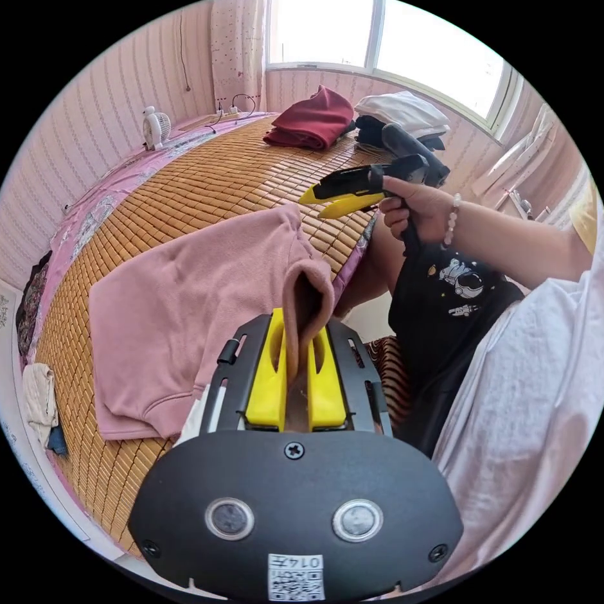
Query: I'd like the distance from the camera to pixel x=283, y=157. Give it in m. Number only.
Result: 0.457
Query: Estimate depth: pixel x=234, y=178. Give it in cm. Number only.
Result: 40.6
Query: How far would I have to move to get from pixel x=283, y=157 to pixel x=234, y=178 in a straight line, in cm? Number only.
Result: 17.8
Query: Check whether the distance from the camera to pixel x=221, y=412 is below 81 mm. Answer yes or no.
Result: yes
